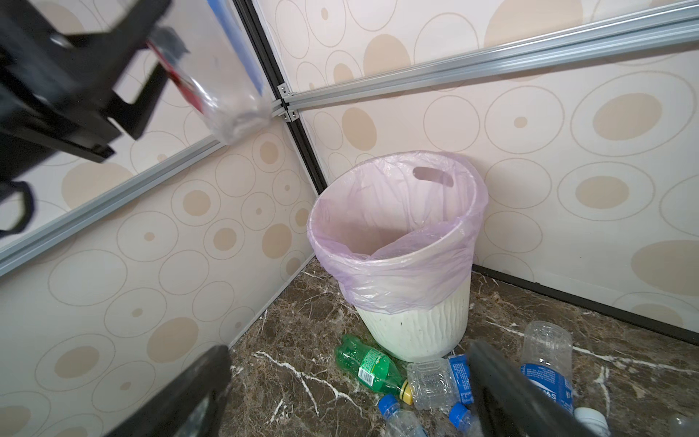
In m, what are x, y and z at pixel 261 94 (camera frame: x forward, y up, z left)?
(0.172, 0.081, 0.062)

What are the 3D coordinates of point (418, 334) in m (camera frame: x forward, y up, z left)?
(0.398, -0.179, -0.112)

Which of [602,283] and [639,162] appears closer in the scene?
[639,162]

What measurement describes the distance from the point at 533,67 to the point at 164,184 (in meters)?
0.68

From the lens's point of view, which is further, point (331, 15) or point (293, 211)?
point (293, 211)

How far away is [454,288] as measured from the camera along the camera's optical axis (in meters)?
0.33

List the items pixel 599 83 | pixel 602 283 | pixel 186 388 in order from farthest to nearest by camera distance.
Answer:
pixel 602 283 > pixel 599 83 > pixel 186 388

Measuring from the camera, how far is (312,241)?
362 millimetres

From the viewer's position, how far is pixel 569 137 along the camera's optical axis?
1.173ft

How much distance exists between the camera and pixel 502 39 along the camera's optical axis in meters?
0.34

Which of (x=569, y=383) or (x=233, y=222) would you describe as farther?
(x=233, y=222)

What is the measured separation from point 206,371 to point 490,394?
9.3 cm

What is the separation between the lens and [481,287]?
21.45 inches

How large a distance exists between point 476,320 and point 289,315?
17.74 inches

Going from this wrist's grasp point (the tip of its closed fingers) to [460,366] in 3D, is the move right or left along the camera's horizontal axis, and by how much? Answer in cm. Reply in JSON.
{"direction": "right", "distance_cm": 17.8}

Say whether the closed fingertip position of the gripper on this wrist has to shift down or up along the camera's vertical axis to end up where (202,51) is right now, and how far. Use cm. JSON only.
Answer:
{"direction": "up", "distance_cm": 14.7}

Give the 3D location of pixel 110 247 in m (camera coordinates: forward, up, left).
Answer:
(0.480, -0.056, 0.470)

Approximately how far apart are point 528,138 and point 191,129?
66.1cm

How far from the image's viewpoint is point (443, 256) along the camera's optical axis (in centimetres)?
29.6

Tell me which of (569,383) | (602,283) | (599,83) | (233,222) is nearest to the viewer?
(599,83)

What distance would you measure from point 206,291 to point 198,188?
248 millimetres

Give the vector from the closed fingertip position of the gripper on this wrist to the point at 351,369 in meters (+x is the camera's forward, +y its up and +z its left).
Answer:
(0.365, -0.218, -0.004)

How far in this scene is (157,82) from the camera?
0.18m

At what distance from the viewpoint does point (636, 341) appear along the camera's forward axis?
15.49 inches

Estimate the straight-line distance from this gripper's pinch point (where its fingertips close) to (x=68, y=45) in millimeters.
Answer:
178

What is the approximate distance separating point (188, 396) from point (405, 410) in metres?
0.42

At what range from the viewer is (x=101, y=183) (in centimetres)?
45.3
